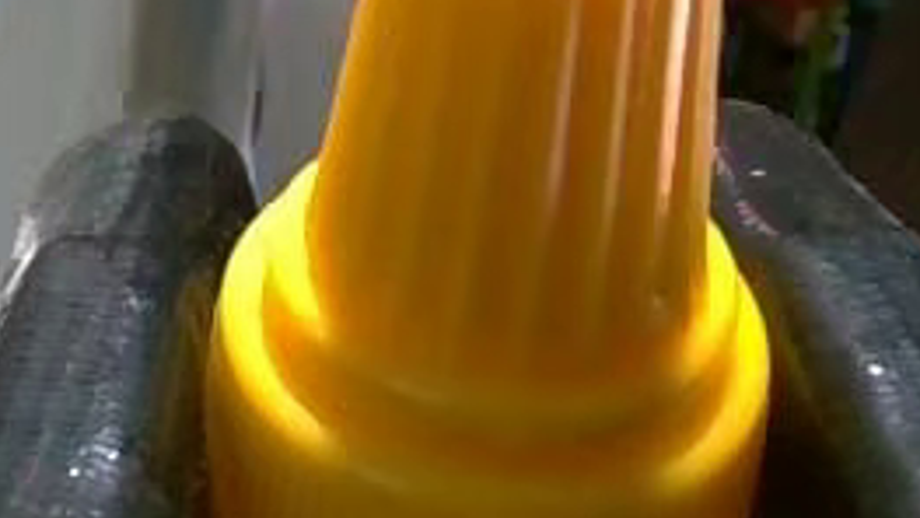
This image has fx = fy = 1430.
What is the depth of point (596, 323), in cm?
6.4
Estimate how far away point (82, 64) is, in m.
0.361
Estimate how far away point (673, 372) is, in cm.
6.6
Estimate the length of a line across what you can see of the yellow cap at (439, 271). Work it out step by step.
Real size ≈ 2.6 cm
Edge pixels: (229, 271), (736, 271)
Size in pixels = 736 − 229 = 507 px
